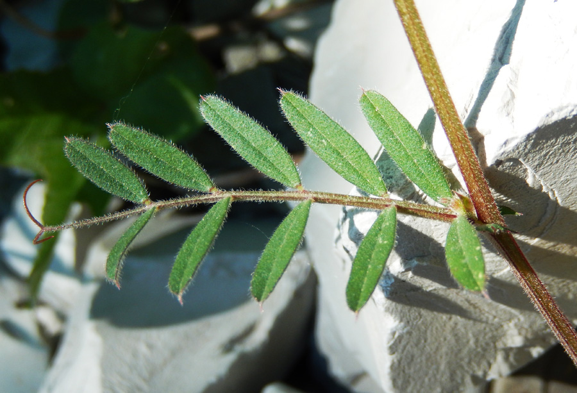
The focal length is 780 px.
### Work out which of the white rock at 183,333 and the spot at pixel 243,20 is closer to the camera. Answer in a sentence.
Between the white rock at 183,333 and the spot at pixel 243,20, the one more in the foreground is the white rock at 183,333.

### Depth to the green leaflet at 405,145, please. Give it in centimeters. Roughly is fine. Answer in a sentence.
The range from the camera to the green leaflet at 405,145 is 8 cm.

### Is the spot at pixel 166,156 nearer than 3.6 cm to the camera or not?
no

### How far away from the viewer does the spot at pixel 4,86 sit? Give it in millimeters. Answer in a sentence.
In camera coordinates, the spot at pixel 4,86 has a depth of 143 mm.

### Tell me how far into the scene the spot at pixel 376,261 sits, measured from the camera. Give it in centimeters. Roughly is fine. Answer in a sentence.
Looking through the camera, the spot at pixel 376,261 is about 8 cm away.

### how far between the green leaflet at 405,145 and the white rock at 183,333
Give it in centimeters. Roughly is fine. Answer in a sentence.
The distance separating the green leaflet at 405,145 and the white rock at 183,333 is roughly 6 cm.

